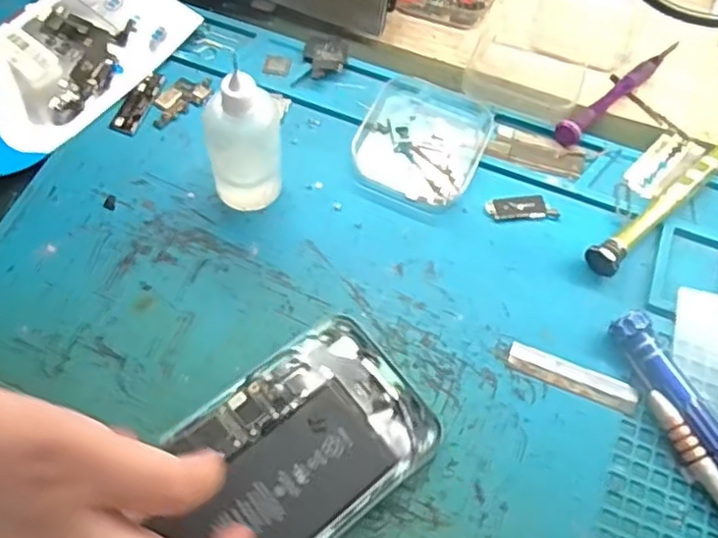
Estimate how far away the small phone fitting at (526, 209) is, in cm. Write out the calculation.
Edge pixels: (485, 212), (556, 209)
Actual size ≈ 3.6 cm
Size in pixels = √((556 − 485)² + (212 − 209)²) = 71 px
Focal length ≈ 680 px
Depth = focal length × actual size ÷ size in pixels = 680 × 3.6 ÷ 71 = 34.5 cm
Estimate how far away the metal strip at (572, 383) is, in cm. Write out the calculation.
Edge pixels: (507, 353), (638, 403)
Actual size ≈ 6.3 cm
Size in pixels = √((638 − 507)² + (403 − 353)²) = 140 px
Depth = focal length × actual size ÷ size in pixels = 680 × 6.3 ÷ 140 = 30.6 cm
